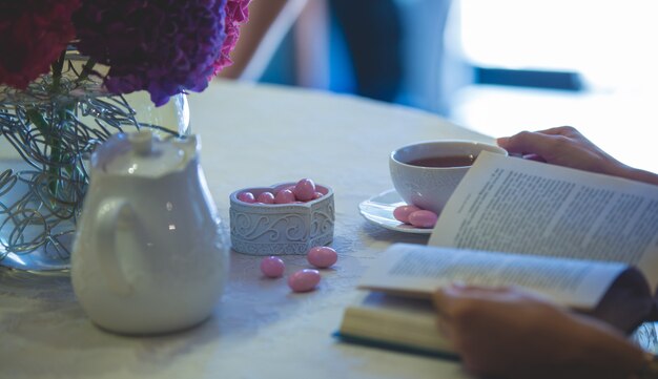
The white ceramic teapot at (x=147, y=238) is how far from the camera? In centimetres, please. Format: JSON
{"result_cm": 97.2}

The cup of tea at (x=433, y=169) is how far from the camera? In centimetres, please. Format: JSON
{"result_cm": 116.3}

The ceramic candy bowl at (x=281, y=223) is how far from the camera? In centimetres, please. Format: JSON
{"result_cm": 114.5}

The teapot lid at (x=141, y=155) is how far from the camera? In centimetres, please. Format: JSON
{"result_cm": 98.2}

